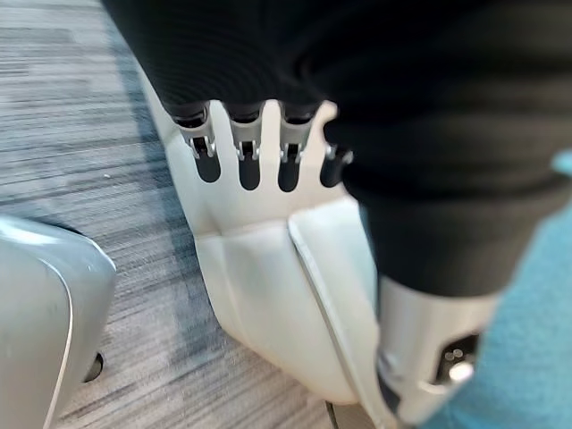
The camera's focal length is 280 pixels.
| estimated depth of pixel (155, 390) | 57.4 centimetres. |
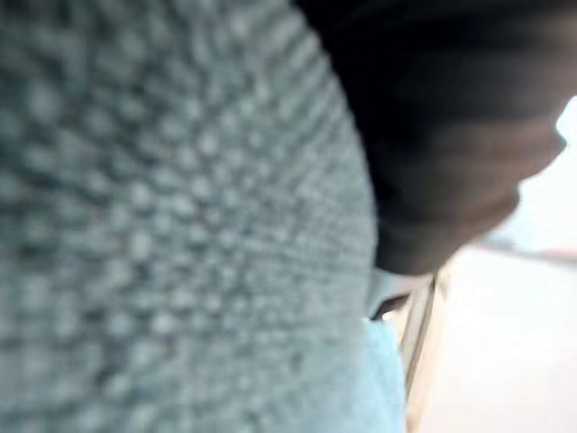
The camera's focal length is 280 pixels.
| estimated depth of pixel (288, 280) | 7.6 centimetres. |
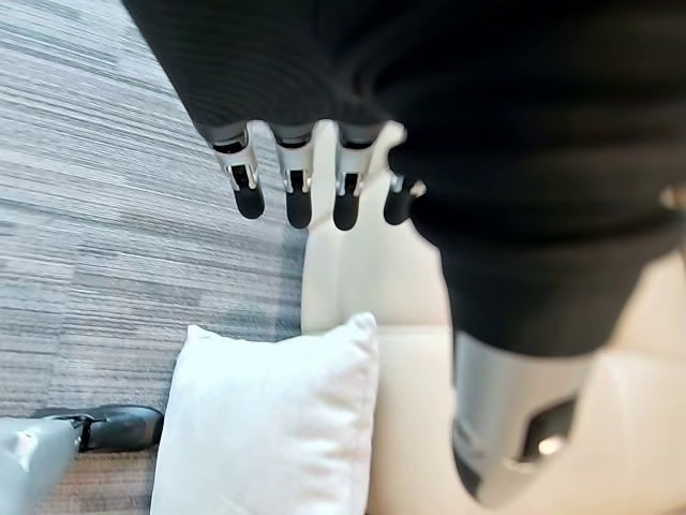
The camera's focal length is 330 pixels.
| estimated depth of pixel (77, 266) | 52.6 centimetres. |
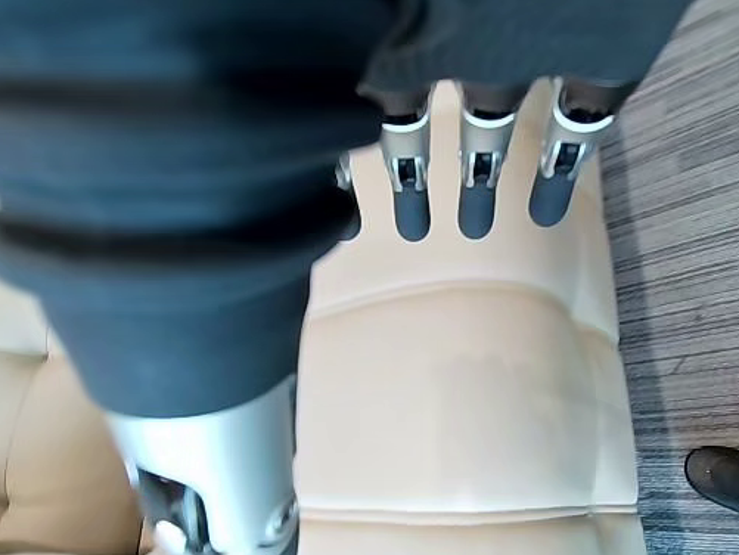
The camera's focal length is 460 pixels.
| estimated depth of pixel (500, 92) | 10.4 centimetres. |
